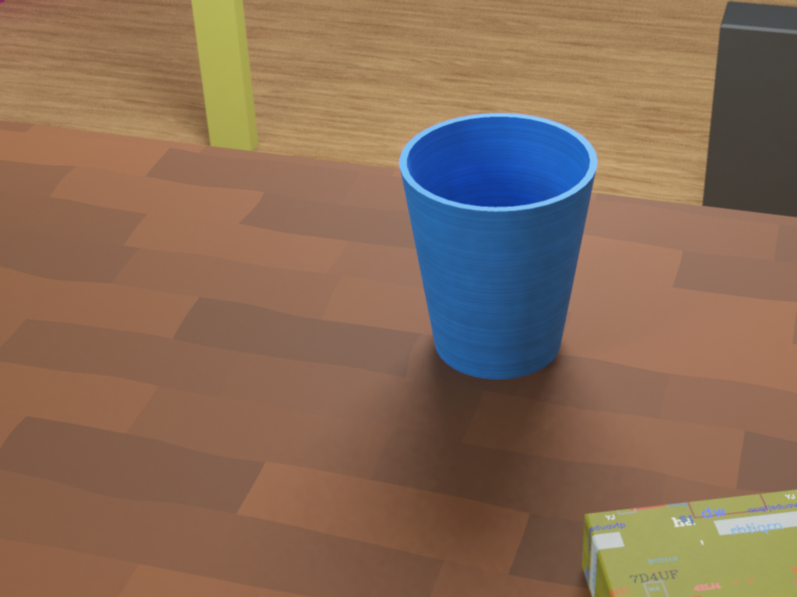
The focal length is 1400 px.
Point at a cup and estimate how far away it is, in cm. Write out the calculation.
Position in the image: (498, 253)
Edges: (456, 369), (508, 113)
Span in pixels = sqrt((508 - 456)^2 + (369 - 113)^2) = 261 px
Actual span: about 11.8 cm
Distance from the camera = focal length * actual span / span in pixels = 1400 * 11.8 / 261 = 63.3 cm
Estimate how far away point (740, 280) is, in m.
0.686
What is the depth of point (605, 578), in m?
0.493
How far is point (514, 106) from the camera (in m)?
2.840
